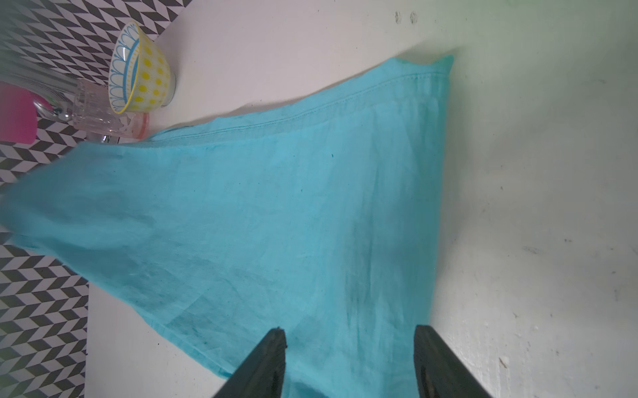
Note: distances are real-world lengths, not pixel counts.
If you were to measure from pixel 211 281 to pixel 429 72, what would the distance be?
267 mm

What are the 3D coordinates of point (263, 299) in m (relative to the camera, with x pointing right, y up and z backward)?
(-0.059, -0.079, -0.200)

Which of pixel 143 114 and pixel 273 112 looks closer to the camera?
pixel 273 112

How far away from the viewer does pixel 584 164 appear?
11.4 cm

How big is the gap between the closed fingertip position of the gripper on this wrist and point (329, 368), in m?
0.094

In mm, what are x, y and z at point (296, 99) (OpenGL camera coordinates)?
(-32, 95, -214)

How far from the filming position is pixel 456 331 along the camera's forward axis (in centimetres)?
14.0

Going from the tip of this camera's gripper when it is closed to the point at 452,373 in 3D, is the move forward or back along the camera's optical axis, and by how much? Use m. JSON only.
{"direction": "back", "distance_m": 0.030}

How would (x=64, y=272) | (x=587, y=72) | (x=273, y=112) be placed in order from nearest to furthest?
(x=587, y=72)
(x=273, y=112)
(x=64, y=272)

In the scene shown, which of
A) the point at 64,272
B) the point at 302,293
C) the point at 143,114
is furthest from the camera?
the point at 64,272

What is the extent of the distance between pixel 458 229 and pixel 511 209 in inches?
1.16

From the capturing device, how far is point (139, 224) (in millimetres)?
307

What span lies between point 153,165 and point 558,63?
0.427 m

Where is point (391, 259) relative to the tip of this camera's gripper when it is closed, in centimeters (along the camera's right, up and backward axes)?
(3.8, 1.6, -6.1)

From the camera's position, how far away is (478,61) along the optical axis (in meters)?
0.141

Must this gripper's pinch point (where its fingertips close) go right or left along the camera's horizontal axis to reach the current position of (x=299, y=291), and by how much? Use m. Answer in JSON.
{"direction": "left", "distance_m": 0.030}

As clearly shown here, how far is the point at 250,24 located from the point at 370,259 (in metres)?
0.288

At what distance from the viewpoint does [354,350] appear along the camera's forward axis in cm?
15.9

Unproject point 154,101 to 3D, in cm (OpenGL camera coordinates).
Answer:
(-25.7, 14.2, -32.6)

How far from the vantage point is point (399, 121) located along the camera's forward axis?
0.156m

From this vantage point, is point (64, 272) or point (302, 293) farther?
point (64, 272)

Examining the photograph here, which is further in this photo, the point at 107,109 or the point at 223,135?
the point at 107,109

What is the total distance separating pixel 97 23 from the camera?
390 millimetres

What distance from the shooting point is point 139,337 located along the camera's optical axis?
37.8 cm

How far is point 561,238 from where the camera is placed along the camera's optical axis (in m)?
0.118

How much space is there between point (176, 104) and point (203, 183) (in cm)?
17.5

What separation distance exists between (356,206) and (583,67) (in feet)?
0.459
